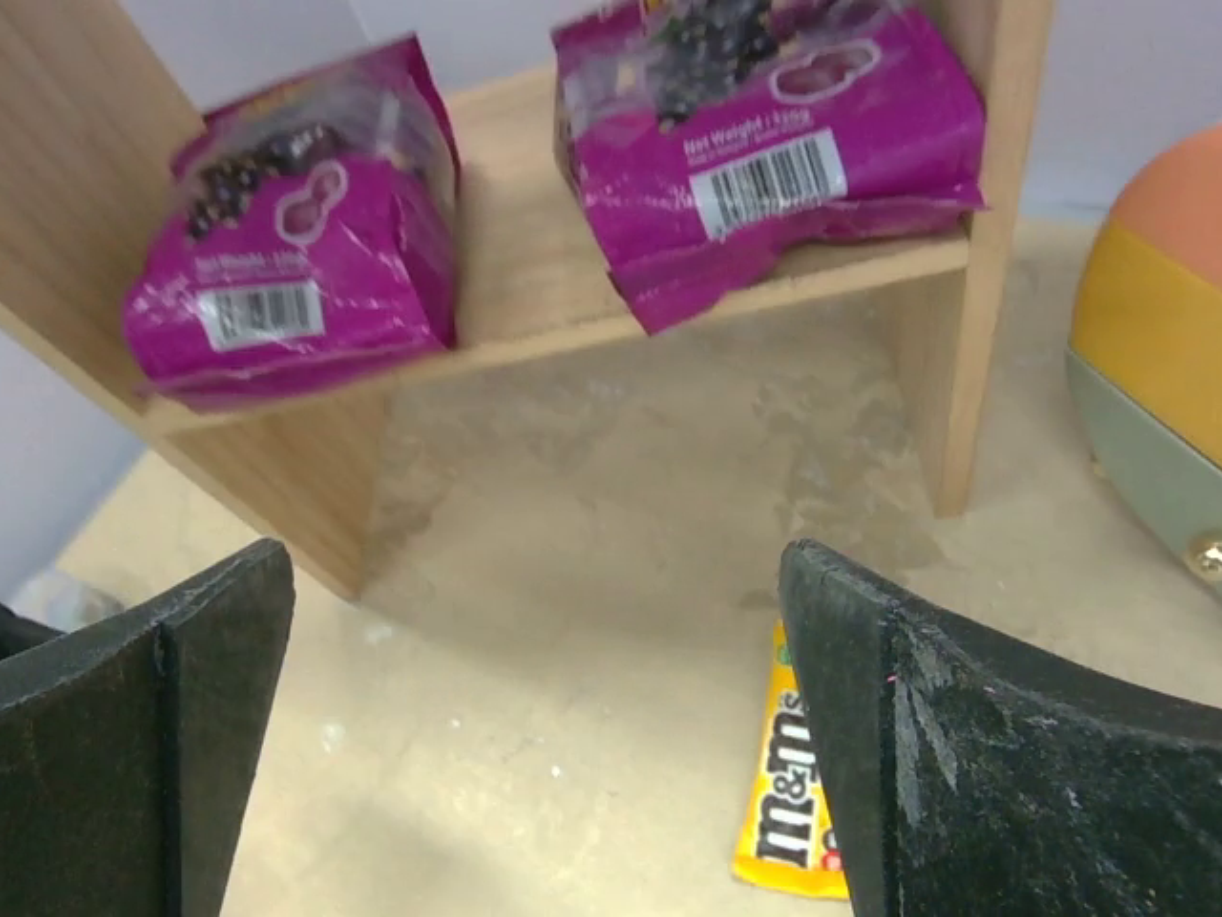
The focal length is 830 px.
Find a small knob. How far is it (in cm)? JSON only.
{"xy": [1217, 558], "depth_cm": 35.6}
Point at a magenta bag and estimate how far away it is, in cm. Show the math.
Location: (294, 287)
Endpoints: (131, 294), (458, 182)
Size in pixels = √((458 - 131)² + (294 - 182)²) = 346 px
Real size ≈ 14.6 cm
Depth = focal length × real size / size in pixels = 830 × 14.6 / 346 = 35.0 cm
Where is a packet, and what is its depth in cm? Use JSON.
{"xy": [789, 860], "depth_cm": 39.0}
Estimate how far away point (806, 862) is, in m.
0.387
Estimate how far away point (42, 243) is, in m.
0.358
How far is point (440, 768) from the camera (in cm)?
48.5
